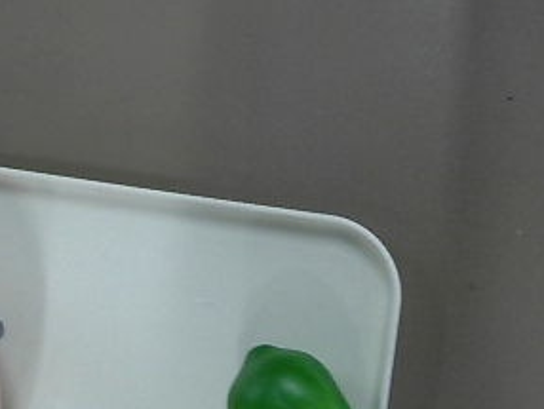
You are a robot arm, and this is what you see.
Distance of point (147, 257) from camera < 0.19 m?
No
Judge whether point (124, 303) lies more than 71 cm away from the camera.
No
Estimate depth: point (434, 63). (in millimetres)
~401 mm
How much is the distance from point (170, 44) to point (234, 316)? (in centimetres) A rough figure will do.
~14 cm
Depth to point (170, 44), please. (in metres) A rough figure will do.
~0.43 m
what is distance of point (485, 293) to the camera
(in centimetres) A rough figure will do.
~39 cm
